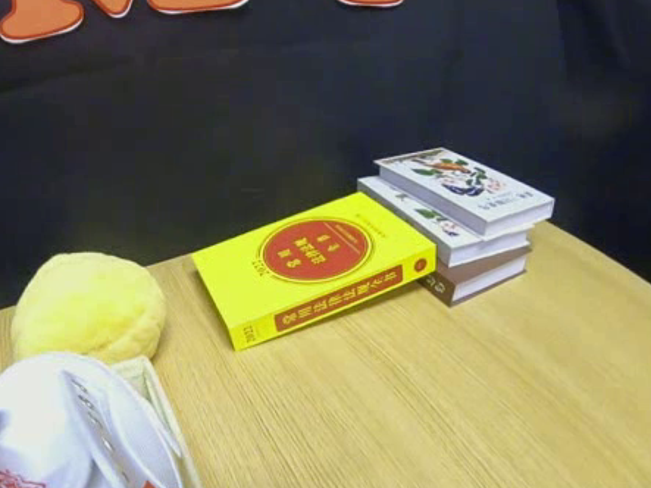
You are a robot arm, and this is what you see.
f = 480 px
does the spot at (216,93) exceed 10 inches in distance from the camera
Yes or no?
Yes

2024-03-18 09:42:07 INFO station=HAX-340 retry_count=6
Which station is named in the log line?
HAX-340

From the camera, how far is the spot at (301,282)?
21.0 inches

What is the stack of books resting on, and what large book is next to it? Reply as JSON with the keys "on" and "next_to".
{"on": "wooden table", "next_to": "thick yellow book"}

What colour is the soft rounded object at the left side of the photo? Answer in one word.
Yellow

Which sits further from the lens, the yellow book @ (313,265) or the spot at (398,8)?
The spot at (398,8)

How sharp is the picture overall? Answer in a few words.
Slightly soft and a little blurry

